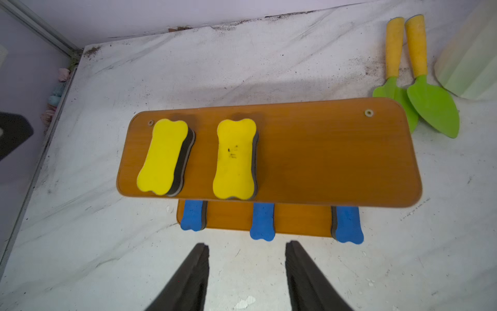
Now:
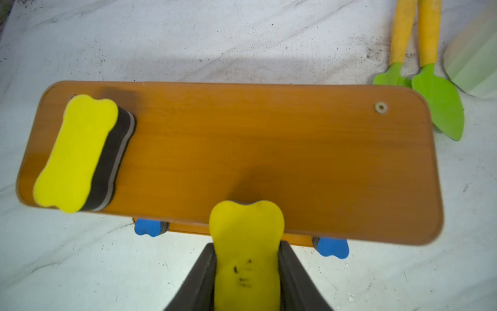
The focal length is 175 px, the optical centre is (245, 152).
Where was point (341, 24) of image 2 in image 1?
[341, 49]
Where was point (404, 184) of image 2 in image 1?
[390, 164]
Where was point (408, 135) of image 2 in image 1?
[390, 131]
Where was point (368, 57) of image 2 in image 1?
[367, 73]
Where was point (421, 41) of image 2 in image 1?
[411, 57]
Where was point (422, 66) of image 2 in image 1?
[416, 77]
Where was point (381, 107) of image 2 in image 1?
[369, 113]
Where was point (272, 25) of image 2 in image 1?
[282, 55]
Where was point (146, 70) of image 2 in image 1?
[183, 99]
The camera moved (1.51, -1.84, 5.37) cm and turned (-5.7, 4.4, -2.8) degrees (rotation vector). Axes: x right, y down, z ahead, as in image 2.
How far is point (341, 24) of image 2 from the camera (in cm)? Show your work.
Match in image 1: (341, 49)
Lens distortion: small, but non-square pixels can throw off triangulation
Depth ≈ 30.0 cm
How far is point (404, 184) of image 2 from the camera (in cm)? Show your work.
Match in image 1: (390, 164)
Lens distortion: small
Corrected for the turn = (390, 164) rotated by (5.7, -4.4, 2.8) degrees = (368, 153)
Disparity in x = 368 - 404 = -36 px
Pixels from centre = 368 - 245 = 123 px
Depth = (focal length * move right - pixels from centre * move ahead) / disparity = (175 * 1.51 - 123 * 5.37) / (-36) = (264.25 - 660.51) / (-36) = -396.26 / (-36) = 11.0 cm
